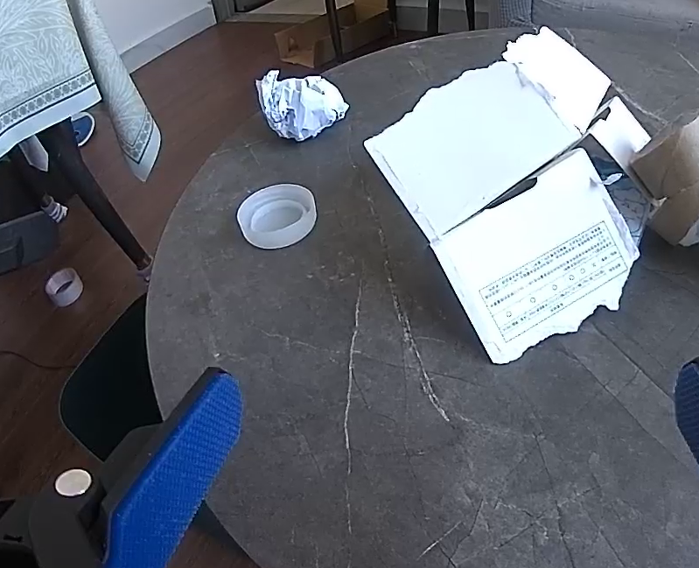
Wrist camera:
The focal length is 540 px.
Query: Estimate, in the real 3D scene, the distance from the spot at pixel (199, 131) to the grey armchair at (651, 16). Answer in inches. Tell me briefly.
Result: Estimated: 49.1 inches.
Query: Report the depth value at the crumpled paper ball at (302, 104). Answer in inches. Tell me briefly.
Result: I'd say 12.4 inches.
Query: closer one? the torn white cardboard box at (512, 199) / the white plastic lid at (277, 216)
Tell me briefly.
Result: The torn white cardboard box, it seems.
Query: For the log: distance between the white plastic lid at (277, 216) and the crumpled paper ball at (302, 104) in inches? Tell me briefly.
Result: 3.2 inches
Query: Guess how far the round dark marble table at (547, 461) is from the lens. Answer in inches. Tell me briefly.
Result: 6.5 inches or so.
